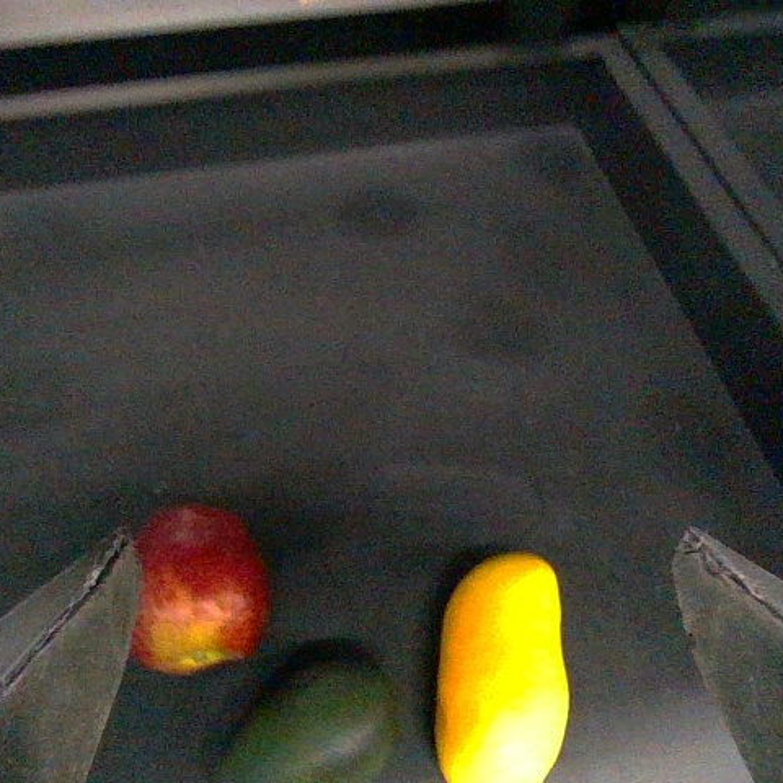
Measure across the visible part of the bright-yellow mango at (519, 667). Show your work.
Actual size ≈ 6.2 cm
Edges: (437, 667), (565, 667)
Size in pixels = 565 − 437 = 128 px
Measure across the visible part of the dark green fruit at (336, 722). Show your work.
Actual size ≈ 7.1 cm
Edges: (248, 722), (397, 722)
Size in pixels = 397 − 248 = 149 px
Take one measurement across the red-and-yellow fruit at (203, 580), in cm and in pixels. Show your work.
Actual size ≈ 8.1 cm
Edges: (199, 669), (207, 506)
Size in pixels = √((207 − 199)² + (669 − 506)²) = 163 px
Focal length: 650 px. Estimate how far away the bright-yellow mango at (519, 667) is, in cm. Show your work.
Distance from the camera = focal length × actual size ÷ size in pixels = 650 × 6.2 ÷ 128 = 31.5 cm
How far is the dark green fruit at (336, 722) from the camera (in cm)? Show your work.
Distance from the camera = focal length × actual size ÷ size in pixels = 650 × 7.1 ÷ 149 = 31.0 cm
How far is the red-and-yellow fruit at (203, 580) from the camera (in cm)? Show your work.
Distance from the camera = focal length × actual size ÷ size in pixels = 650 × 8.1 ÷ 163 = 32.3 cm
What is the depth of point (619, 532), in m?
0.396
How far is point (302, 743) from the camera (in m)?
0.293
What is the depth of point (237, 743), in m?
0.302
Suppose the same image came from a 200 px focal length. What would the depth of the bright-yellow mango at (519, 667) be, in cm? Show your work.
Distance from the camera = focal length × actual size ÷ size in pixels = 200 × 6.2 ÷ 128 = 9.7 cm
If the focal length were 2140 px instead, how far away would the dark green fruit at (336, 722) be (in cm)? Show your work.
Distance from the camera = focal length × actual size ÷ size in pixels = 2140 × 7.1 ÷ 149 = 102.0 cm
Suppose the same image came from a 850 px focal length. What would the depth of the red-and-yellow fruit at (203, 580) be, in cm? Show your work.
Distance from the camera = focal length × actual size ÷ size in pixels = 850 × 8.1 ÷ 163 = 42.2 cm
